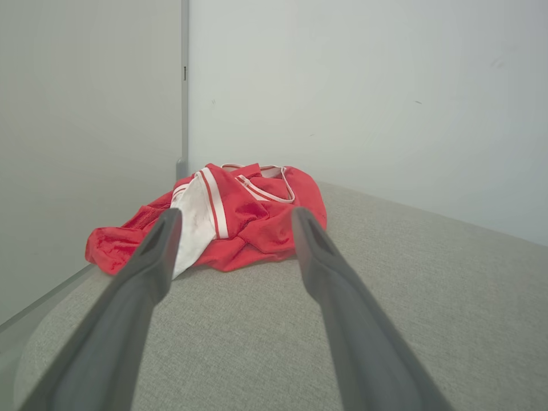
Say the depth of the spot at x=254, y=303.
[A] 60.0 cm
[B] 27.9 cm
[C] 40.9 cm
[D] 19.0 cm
B
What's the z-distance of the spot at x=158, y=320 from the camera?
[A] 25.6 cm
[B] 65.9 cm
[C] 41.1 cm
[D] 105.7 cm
A
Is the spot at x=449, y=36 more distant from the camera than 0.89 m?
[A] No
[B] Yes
A
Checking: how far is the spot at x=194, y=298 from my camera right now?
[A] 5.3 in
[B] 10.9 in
B
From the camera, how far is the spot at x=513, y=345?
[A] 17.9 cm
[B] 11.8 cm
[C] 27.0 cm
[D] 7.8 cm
C
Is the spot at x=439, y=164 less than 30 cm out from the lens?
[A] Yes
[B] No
B
